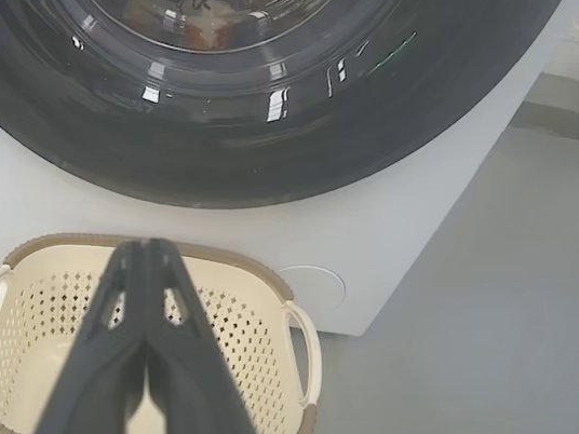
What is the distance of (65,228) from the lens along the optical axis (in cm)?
49.3

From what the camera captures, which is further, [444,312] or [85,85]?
[444,312]

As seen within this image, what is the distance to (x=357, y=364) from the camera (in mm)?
671

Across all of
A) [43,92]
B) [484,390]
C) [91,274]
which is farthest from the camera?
[484,390]

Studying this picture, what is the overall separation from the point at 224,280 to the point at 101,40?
0.272 metres

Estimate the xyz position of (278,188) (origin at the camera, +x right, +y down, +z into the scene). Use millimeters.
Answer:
(-10, -23, 444)

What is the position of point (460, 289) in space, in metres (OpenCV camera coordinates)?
(0.241, 0.104, 0.856)

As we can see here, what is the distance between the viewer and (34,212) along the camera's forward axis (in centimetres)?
47.3

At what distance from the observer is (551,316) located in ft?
2.879

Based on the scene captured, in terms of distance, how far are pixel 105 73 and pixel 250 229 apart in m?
0.221

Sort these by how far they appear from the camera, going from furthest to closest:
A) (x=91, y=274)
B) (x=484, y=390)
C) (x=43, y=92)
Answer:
(x=484, y=390) > (x=91, y=274) > (x=43, y=92)

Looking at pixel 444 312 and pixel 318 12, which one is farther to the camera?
pixel 444 312

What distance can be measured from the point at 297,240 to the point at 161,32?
0.252m

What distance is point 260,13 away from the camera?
414mm

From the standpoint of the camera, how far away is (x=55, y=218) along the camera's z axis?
48.3 cm

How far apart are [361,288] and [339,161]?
0.719 feet

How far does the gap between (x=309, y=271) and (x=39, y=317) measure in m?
0.285

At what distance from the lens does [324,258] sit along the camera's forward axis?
0.576m

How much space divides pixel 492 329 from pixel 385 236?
0.325 metres

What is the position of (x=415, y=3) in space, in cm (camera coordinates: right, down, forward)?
(8.7, -14.8, 38.2)

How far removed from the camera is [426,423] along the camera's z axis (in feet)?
2.113

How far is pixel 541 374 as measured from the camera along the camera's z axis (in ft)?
2.532

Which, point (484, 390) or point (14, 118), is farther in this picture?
point (484, 390)
